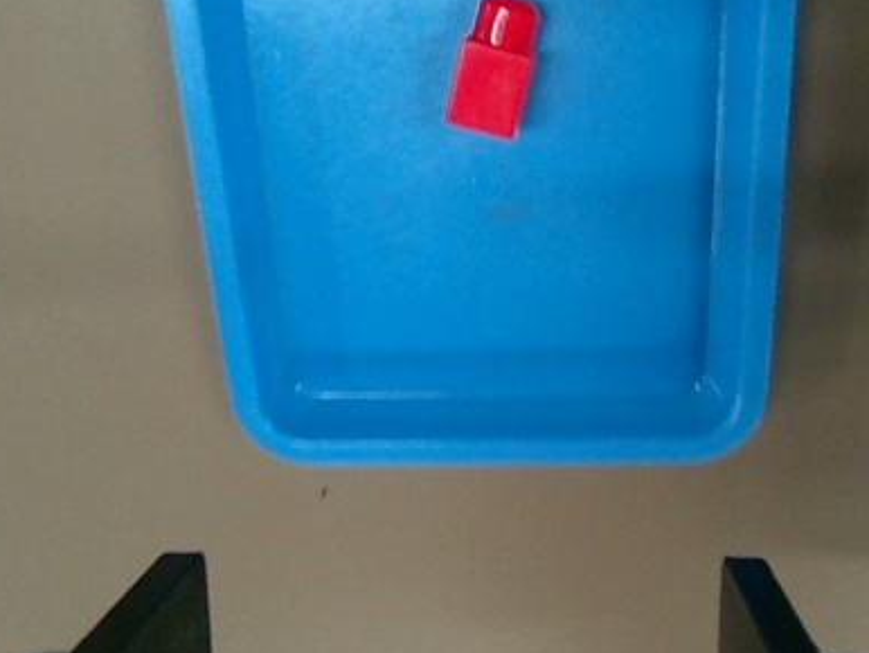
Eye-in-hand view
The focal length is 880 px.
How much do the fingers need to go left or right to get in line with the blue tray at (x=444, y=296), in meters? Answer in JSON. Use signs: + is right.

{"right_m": -0.027}

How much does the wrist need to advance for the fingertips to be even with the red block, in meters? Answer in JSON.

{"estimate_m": 0.215}

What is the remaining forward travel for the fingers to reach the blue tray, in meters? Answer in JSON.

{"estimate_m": 0.277}

